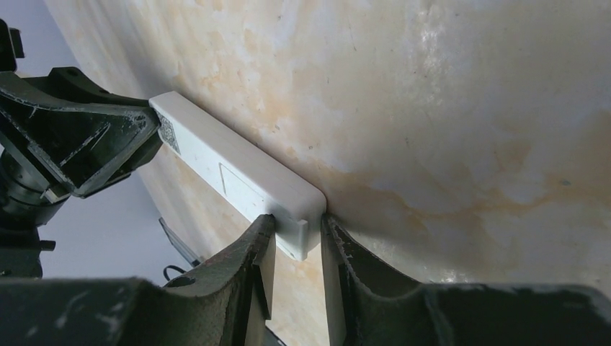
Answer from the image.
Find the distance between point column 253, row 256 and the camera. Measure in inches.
About 4 in
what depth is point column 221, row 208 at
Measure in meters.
About 0.28 m
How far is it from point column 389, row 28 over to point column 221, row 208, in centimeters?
About 24 cm
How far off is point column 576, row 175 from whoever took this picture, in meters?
About 0.06 m
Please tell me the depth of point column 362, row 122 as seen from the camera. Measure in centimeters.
About 10 cm
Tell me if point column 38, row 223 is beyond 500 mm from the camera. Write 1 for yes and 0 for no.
0
